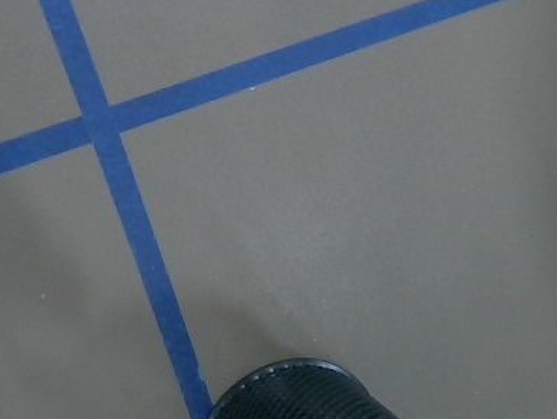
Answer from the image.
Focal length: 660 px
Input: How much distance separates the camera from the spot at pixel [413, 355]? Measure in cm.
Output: It's about 29.0 centimeters away.
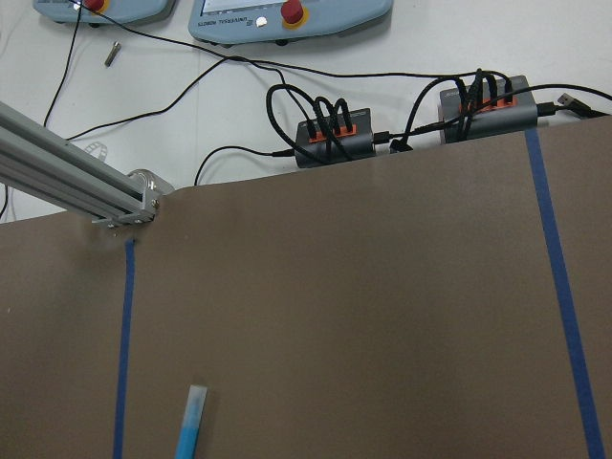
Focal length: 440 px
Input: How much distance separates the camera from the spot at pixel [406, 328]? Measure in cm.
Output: It's about 37.0 centimeters away.
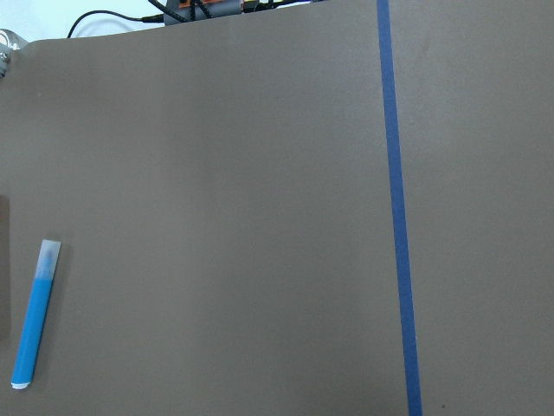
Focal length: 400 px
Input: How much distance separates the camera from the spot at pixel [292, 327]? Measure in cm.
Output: It's about 32.8 centimeters away.
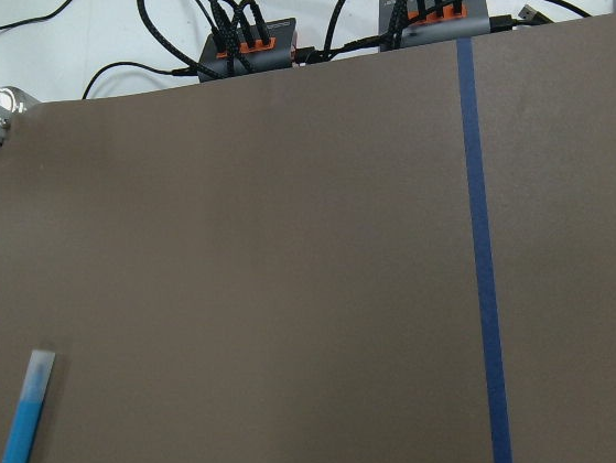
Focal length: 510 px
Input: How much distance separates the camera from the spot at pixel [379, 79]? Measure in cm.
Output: It's about 36.2 centimeters away.
